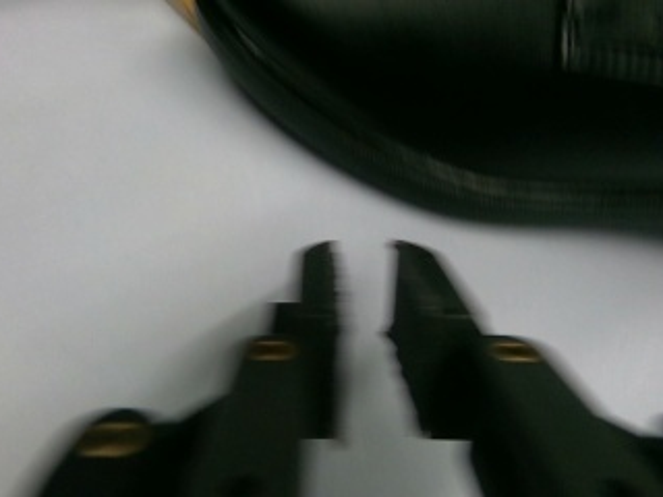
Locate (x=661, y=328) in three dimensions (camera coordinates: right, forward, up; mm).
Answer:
(109, 149, -26)

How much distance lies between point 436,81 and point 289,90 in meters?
0.05

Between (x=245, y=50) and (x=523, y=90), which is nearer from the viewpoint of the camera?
(x=523, y=90)

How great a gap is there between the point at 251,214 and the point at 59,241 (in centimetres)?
6.5

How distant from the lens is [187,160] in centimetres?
17.0

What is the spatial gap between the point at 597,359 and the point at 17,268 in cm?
18.7

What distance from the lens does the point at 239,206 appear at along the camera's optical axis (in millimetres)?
161

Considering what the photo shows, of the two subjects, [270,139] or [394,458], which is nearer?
[394,458]

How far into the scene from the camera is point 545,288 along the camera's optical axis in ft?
0.50

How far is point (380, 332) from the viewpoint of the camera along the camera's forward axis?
14.1 cm

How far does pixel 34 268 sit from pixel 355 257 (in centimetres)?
10.5

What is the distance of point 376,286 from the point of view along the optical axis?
14.9 cm

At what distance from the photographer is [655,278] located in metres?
0.16

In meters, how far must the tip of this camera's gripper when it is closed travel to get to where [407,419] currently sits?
0.05

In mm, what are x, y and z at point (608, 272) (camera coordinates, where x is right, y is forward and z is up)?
(98, 159, -8)

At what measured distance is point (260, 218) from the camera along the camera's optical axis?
15.9 centimetres

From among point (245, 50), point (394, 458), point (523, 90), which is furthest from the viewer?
point (245, 50)

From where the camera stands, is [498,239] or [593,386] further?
[498,239]

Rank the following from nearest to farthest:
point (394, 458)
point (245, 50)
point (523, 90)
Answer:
point (394, 458), point (523, 90), point (245, 50)

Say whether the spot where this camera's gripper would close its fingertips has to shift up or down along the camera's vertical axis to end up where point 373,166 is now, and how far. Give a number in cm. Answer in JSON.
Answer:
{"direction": "up", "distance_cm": 3.7}

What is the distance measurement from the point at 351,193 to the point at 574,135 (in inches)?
3.00

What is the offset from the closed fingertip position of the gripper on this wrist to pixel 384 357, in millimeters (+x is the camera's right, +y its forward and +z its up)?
(8, 23, -26)

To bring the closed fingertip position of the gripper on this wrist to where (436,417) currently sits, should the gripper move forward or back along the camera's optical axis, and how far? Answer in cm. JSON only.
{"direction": "back", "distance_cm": 3.5}

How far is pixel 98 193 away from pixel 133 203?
1.4 cm

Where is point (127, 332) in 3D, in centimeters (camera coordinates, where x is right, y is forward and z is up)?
(-6.2, 13.5, -2.5)

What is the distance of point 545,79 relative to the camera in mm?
141

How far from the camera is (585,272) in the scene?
158 millimetres
